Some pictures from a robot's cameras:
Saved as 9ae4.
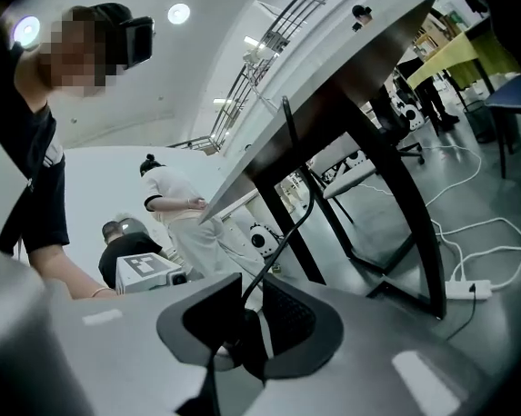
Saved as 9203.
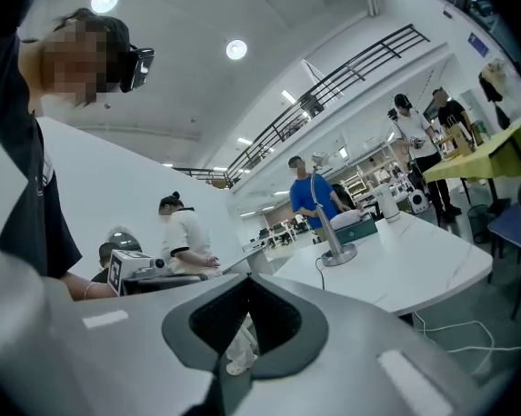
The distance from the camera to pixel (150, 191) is 5 ft.
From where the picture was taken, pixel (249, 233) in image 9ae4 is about 6 ft away.
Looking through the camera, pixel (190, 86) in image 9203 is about 10 ft away.
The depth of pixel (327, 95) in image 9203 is 9 ft.
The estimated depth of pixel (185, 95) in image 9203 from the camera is 11 ft.
